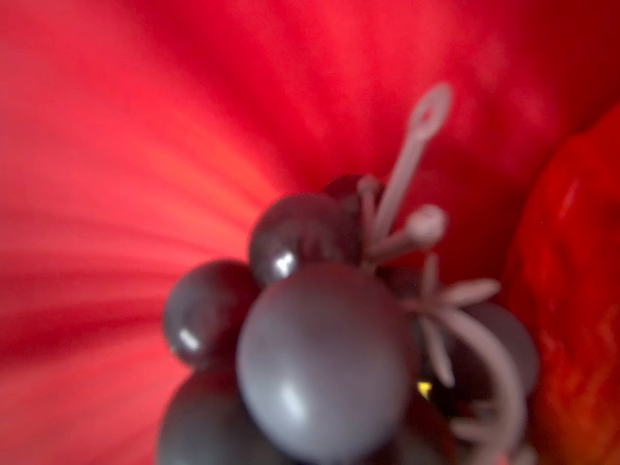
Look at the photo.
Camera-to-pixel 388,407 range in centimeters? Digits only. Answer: 4.0
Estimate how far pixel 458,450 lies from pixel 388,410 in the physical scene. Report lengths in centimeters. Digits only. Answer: 3.7
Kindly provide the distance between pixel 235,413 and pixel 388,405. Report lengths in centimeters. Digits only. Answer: 2.6
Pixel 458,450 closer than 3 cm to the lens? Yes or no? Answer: no
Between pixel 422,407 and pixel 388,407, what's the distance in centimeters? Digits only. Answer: 1.5
